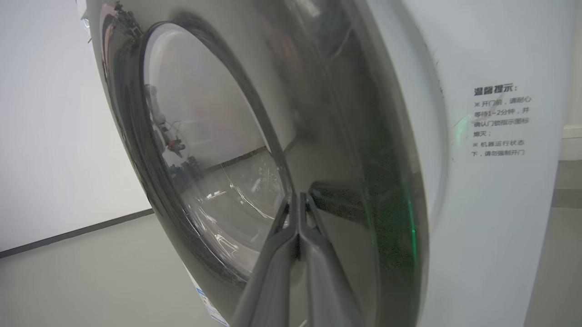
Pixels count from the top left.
Point (127,293) and point (142,266): which one is nearer to the camera? -> point (127,293)
Is point (158,251) at less than 2500mm from the camera? -> yep
What's the distance to point (127,279) from the camera position, in mm? Just the number. -> 916
Give me the range from the camera to point (128,261). I need it in mm. Just the number. -> 1029
Give me the depth of point (101,286). I need it in mm. Just the number. -> 900
How much distance separates the camera from point (111,273), in mm? Just the number. -> 961
Straight-line distance, point (127,279) to point (101,286), in mm? Just the number. -> 107
